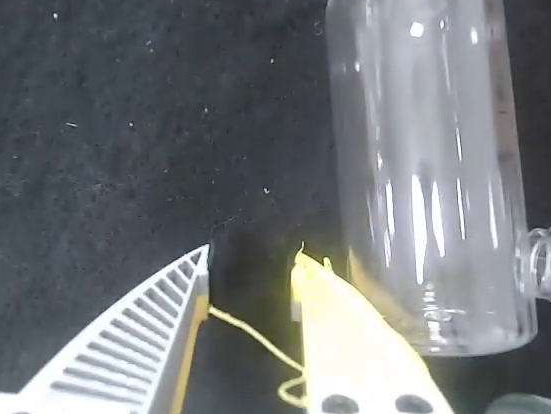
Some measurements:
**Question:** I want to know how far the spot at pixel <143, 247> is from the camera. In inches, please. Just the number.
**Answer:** 5.9

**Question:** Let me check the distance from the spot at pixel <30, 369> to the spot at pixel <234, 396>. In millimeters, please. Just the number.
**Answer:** 67

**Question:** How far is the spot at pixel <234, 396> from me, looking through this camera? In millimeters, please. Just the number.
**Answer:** 150

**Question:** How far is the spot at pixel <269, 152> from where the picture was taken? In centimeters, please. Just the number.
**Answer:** 15.0

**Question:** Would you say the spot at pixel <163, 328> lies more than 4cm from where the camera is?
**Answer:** yes

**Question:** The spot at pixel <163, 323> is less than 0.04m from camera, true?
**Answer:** no

